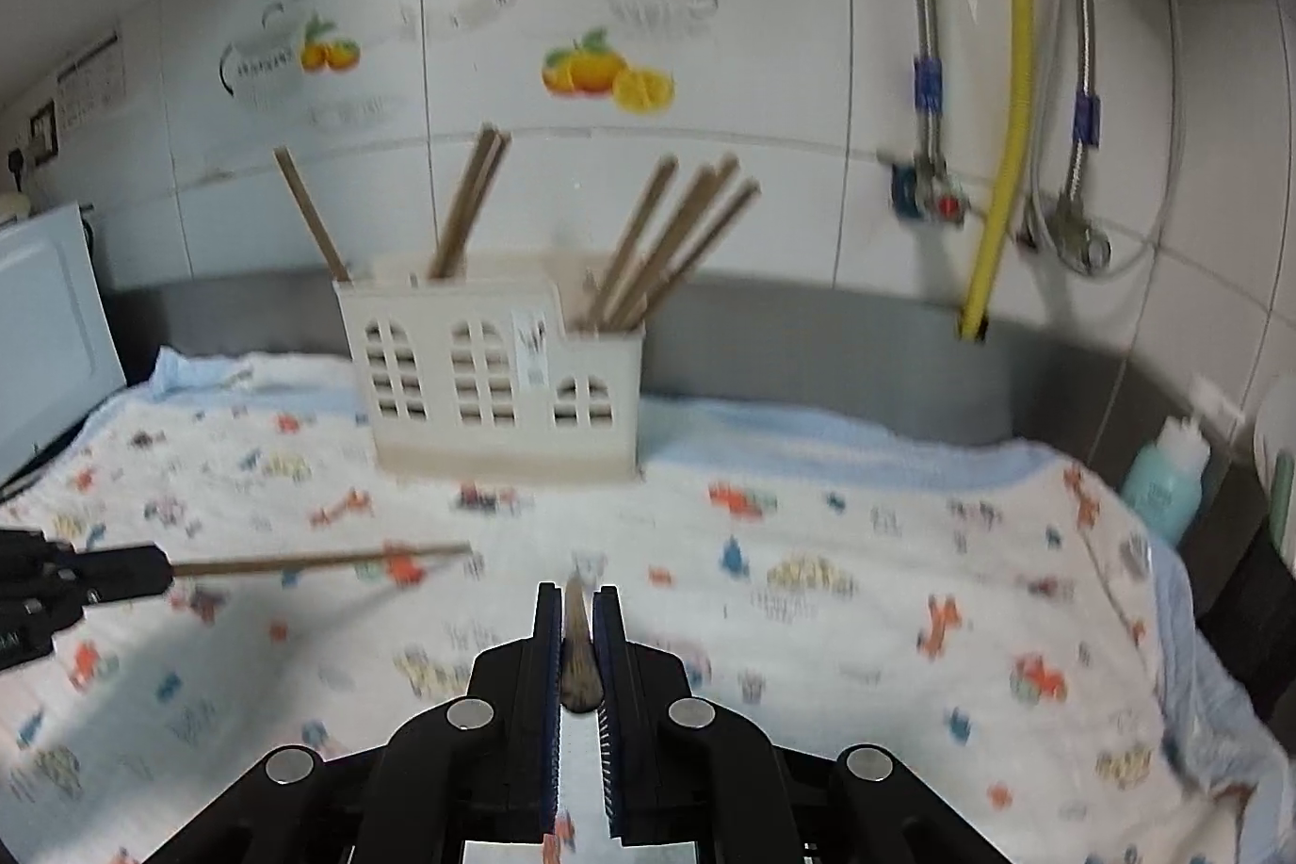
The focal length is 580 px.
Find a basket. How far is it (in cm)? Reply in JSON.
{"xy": [474, 375], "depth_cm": 35.4}
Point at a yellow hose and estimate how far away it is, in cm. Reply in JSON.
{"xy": [1002, 179], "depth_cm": 30.6}
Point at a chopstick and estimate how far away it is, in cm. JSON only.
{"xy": [343, 277], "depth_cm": 33.2}
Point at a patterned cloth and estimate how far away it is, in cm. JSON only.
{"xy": [976, 613], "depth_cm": 27.0}
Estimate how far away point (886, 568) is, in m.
0.31
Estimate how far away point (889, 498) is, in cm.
36.5
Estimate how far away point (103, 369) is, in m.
0.52
